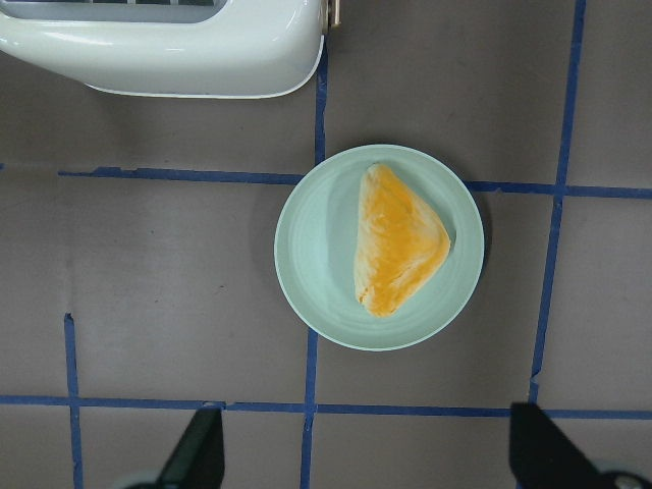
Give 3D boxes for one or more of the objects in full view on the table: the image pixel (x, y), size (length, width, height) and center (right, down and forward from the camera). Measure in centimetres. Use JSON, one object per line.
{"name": "light green plate", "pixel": [315, 237], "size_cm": [19.6, 19.5, 2.1], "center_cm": [5.1, 0.6, 46.2]}

